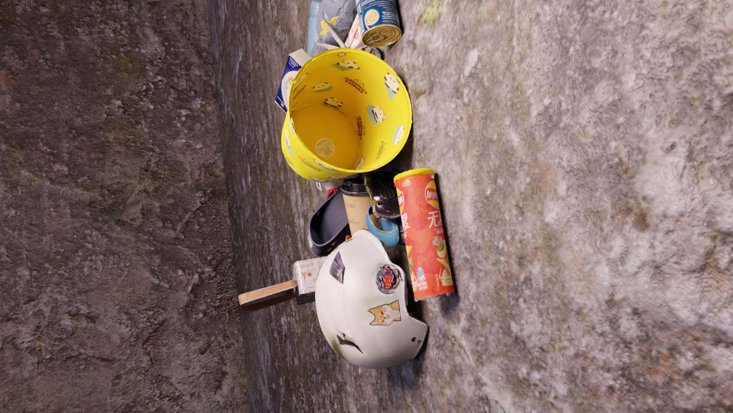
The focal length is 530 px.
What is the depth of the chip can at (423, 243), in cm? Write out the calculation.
Edges: (412, 169), (435, 296)
True size across the line of sight ≈ 22.0 cm
Size in pixels = √((435 − 412)² + (296 − 169)²) = 129 px
Depth = focal length × true size ÷ size in pixels = 530 × 22.0 ÷ 129 = 90.4 cm
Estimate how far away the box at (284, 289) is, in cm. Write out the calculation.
Edges: (242, 310), (326, 257)
True size across the line of sight ≈ 23.4 cm
Size in pixels = √((326 − 242)² + (310 − 257)²) = 99 px
Depth = focal length × true size ÷ size in pixels = 530 × 23.4 ÷ 99 = 125.3 cm
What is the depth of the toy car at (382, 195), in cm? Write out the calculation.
Edges: (378, 171), (385, 219)
True size across the line of sight ≈ 9.2 cm
Size in pixels = √((385 − 378)² + (219 − 171)²) = 49 px
Depth = focal length × true size ÷ size in pixels = 530 × 9.2 ÷ 49 = 99.5 cm
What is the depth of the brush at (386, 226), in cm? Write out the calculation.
Edges: (365, 219), (403, 237)
True size across the line of sight ≈ 8.1 cm
Size in pixels = √((403 − 365)² + (237 − 219)²) = 42 px
Depth = focal length × true size ÷ size in pixels = 530 × 8.1 ÷ 42 = 102.2 cm
